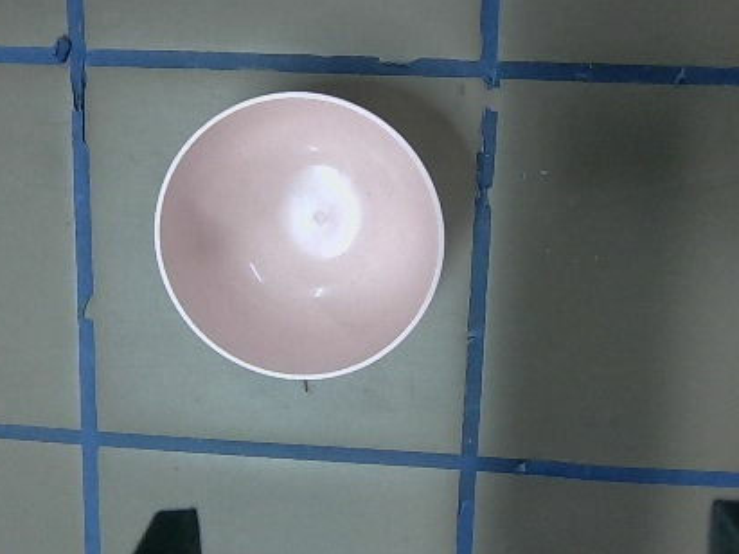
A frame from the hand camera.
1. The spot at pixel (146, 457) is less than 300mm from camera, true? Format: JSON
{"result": false}
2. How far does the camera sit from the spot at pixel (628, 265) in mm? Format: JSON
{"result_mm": 480}
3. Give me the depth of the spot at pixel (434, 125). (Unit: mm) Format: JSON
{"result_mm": 472}
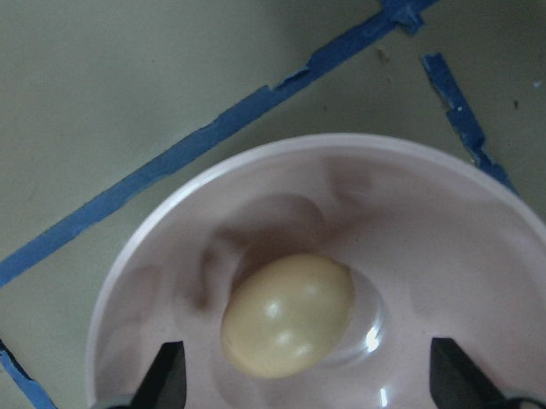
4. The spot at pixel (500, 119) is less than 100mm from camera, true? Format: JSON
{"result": false}
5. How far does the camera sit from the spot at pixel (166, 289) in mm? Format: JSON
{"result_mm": 153}
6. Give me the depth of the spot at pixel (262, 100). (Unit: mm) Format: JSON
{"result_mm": 178}
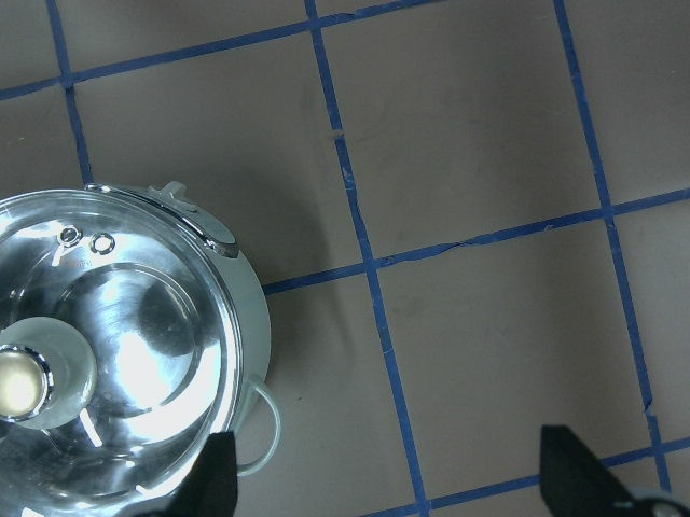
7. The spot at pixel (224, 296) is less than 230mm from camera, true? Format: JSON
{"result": false}
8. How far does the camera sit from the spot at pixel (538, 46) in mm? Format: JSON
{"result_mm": 483}
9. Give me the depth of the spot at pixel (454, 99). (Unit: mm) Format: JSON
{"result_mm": 482}
